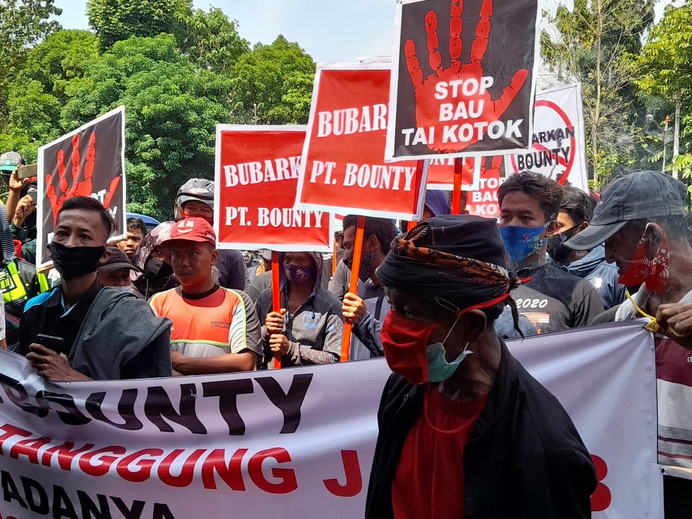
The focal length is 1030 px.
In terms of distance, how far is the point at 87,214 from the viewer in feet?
14.6

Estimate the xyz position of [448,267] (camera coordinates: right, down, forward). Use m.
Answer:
(0.24, 0.02, 2.41)

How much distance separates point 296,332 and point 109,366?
188 centimetres

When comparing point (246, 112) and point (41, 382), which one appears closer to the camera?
point (41, 382)

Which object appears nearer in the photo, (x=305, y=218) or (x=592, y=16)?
(x=305, y=218)

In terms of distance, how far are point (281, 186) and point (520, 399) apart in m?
4.46

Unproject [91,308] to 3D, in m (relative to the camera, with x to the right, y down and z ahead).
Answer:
(-1.06, 0.20, 4.26)

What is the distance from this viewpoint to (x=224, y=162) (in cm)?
664

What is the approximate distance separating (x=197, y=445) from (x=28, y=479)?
0.83 metres

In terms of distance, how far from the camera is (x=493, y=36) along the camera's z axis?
552 centimetres

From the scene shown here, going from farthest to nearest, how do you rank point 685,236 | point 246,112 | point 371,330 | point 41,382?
point 246,112, point 371,330, point 41,382, point 685,236

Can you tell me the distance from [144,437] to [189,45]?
53.7 meters

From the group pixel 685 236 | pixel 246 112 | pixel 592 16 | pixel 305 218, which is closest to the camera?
pixel 685 236

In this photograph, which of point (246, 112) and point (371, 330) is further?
point (246, 112)

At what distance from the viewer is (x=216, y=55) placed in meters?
55.2

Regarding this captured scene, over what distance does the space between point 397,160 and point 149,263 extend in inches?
83.4

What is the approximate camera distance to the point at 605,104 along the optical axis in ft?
144

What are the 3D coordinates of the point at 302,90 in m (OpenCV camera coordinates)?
(-2.17, -8.46, 51.62)

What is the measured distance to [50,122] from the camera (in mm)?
40581

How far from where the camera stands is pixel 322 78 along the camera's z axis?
6.38m

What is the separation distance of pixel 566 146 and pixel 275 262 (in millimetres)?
3495

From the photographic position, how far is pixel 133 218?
898 cm

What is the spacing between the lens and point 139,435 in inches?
156
